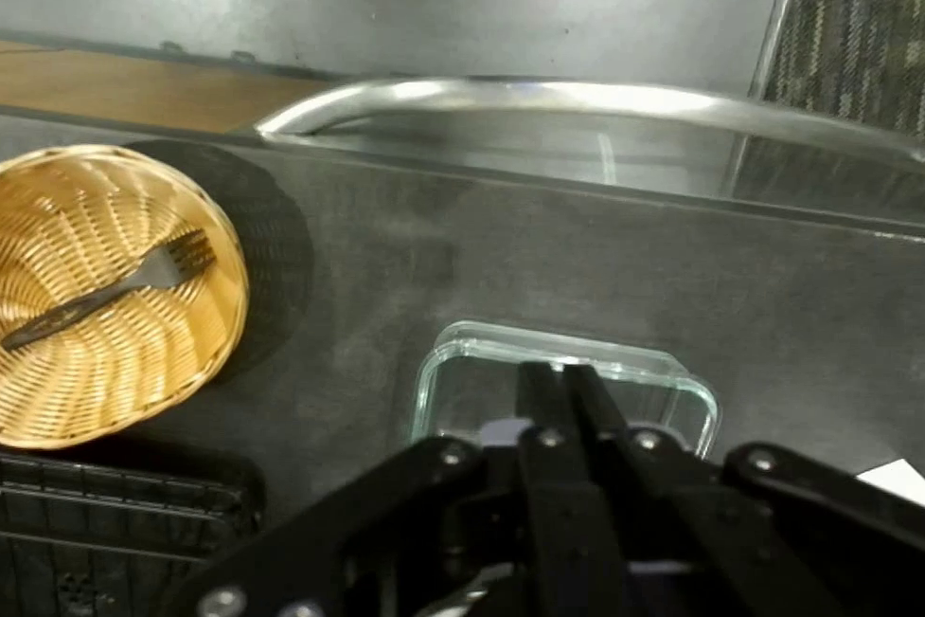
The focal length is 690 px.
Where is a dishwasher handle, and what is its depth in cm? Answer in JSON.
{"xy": [400, 96], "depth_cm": 47.8}
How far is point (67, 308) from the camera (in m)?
0.444
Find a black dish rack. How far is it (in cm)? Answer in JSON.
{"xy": [93, 532], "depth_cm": 49.2}
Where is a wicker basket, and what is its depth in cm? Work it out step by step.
Pixel: (43, 228)
Opposite edges: (6, 161), (122, 427)
Apparent size = √((122 − 6)² + (427 − 161)²) = 290 px
True size ≈ 16.3 cm
Distance from the camera = focal length × true size ÷ apparent size = 690 × 16.3 ÷ 290 = 38.8 cm
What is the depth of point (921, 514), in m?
0.107
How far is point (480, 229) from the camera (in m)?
0.424
